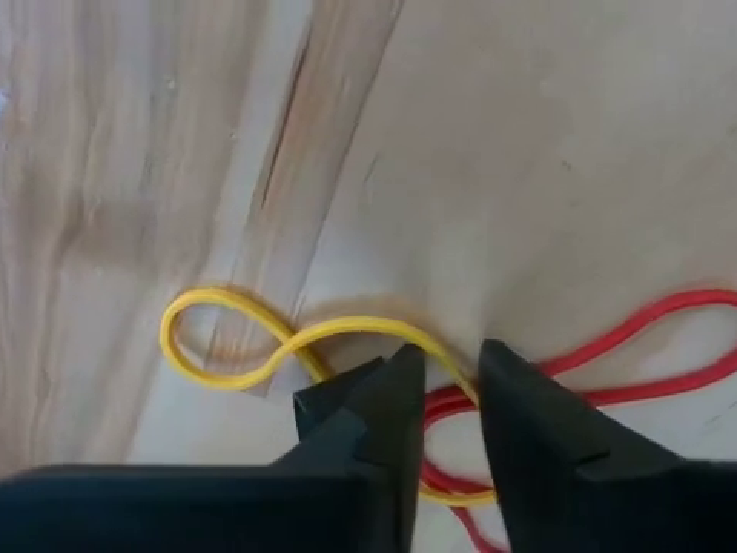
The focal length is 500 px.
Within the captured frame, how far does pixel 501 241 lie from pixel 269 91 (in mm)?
48

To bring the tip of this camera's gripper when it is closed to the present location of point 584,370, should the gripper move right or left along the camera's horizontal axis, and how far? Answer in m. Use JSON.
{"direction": "right", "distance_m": 0.028}

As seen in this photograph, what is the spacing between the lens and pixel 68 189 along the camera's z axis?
9.7cm

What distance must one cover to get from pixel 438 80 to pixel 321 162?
0.079ft

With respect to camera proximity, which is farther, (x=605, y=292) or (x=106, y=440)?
(x=106, y=440)

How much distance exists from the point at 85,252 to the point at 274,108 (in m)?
0.05

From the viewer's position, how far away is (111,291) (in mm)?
111

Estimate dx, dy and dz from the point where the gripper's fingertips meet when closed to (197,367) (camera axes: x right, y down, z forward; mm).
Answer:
(-60, 2, 13)

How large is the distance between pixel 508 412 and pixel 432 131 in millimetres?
47

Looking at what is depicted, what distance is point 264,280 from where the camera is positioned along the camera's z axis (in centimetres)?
10.3

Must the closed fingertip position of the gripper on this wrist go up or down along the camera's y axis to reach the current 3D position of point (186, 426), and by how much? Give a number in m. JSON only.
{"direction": "down", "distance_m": 0.020}

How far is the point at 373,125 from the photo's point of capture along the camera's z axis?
0.268 feet

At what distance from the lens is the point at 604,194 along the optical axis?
0.08 metres

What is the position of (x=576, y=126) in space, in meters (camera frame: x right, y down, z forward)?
(0.033, -0.024, 0.077)

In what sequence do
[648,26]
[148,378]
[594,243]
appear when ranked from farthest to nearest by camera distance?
[148,378] > [594,243] > [648,26]

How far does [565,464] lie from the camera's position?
58mm

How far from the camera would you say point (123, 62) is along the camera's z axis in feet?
0.27

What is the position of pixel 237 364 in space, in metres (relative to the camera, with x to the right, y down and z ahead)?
(-0.030, 0.021, 0.119)

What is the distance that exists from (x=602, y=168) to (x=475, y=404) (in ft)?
0.20

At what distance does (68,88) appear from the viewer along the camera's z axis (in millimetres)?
86

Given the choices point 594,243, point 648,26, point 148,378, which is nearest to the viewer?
point 648,26

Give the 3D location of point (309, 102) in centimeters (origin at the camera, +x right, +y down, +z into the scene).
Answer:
(-0.9, -2.8, 8.1)

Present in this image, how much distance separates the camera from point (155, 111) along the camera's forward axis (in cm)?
8.6

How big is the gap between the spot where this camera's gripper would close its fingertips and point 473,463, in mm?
37

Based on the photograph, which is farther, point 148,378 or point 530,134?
point 148,378

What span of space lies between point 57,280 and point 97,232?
0.02 meters
